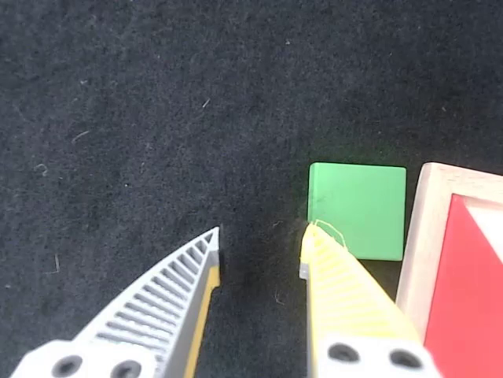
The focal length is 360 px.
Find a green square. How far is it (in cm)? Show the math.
Location: (357, 208)
Edges: (308, 209), (405, 213)
Apparent size = √((405 - 308)² + (213 - 209)²) = 97 px
Actual size ≈ 3.5 cm
Depth = focal length × actual size / apparent size = 360 × 3.5 / 97 = 13.0 cm
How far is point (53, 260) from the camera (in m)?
0.135
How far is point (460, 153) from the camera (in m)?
0.140
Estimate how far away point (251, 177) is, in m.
0.138
